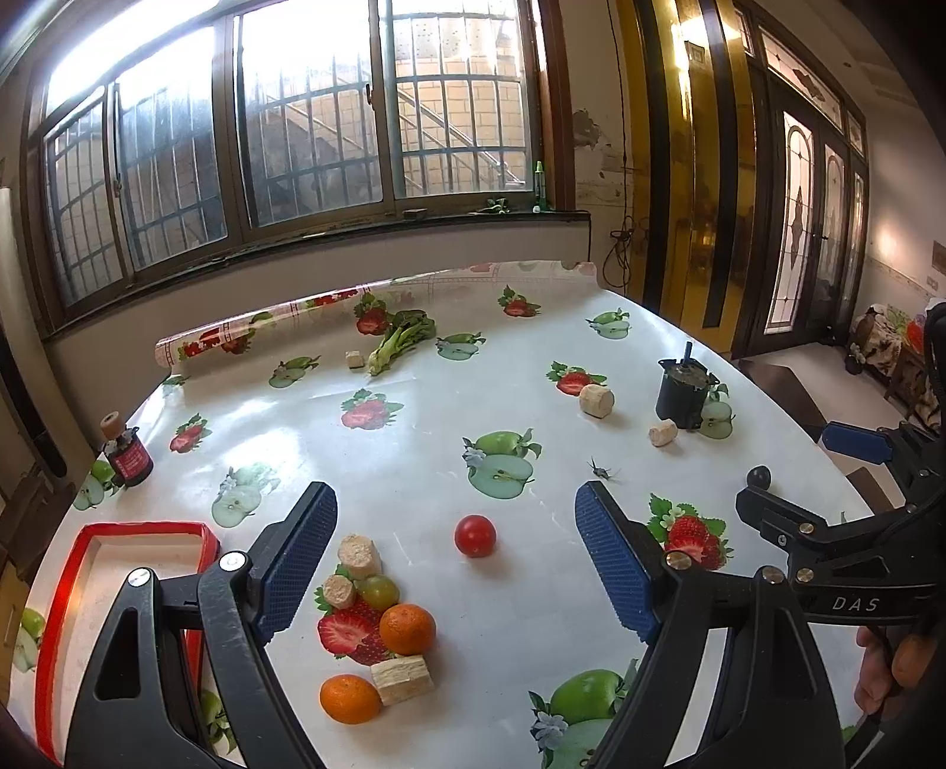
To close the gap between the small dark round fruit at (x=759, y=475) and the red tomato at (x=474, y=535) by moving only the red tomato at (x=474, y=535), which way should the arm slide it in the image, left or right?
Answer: right
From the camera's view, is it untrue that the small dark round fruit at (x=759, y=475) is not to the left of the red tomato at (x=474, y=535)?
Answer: no
